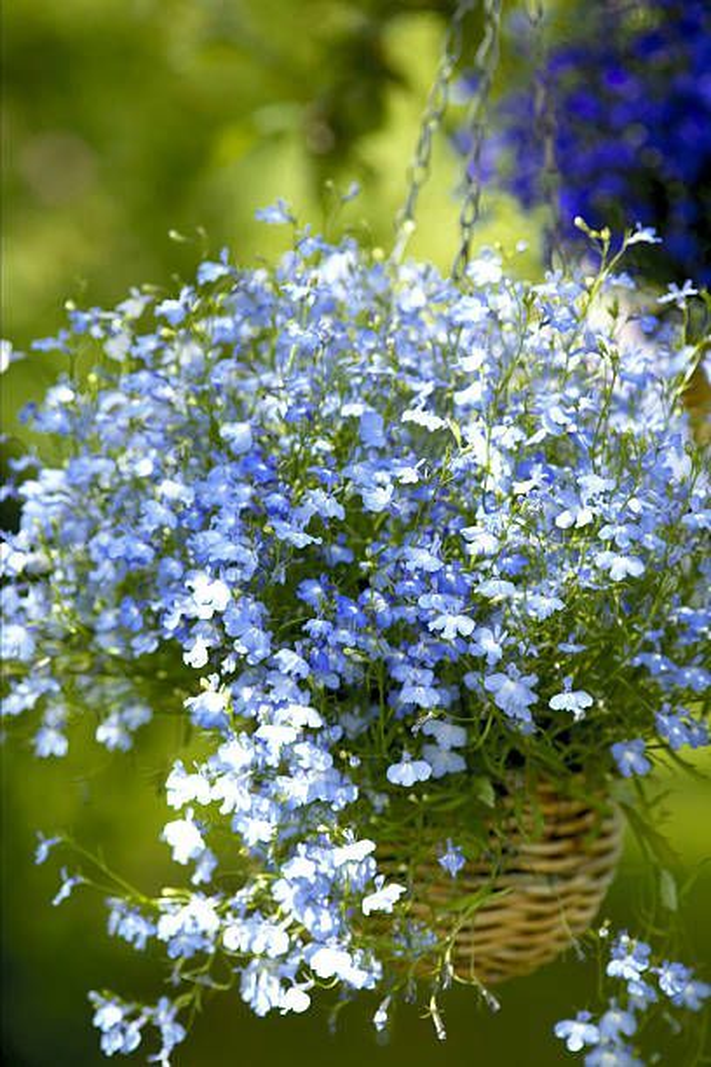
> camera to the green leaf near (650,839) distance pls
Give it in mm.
1246
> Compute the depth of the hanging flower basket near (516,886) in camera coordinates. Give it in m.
1.204
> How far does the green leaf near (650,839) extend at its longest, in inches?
1.9
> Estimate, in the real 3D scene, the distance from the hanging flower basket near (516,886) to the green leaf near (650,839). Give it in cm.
9.7
